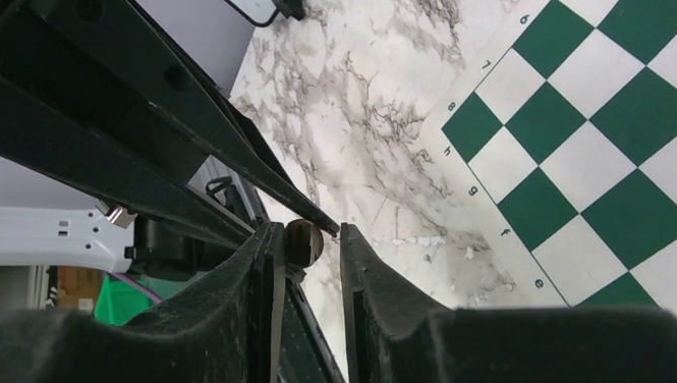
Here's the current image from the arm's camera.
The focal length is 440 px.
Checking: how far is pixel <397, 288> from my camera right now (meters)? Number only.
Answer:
0.089
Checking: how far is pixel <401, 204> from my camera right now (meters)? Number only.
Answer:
0.360
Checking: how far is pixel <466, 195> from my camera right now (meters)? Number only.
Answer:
0.309
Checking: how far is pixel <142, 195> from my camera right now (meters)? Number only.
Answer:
0.149
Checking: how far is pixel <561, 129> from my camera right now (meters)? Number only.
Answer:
0.259
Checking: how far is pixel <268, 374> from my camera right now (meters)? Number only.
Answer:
0.105
